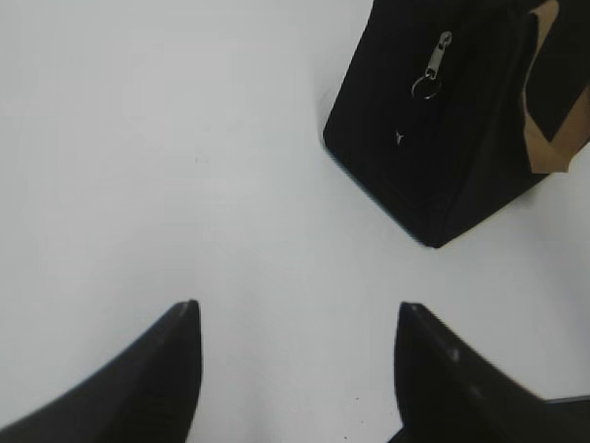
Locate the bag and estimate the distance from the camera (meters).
(445, 129), 0.34 m
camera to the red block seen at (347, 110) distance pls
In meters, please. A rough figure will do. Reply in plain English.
I don't see the red block anywhere in the frame.
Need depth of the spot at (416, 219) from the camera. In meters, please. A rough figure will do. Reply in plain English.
Close to 0.41 m.
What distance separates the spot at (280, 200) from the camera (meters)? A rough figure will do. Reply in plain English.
About 0.44 m.
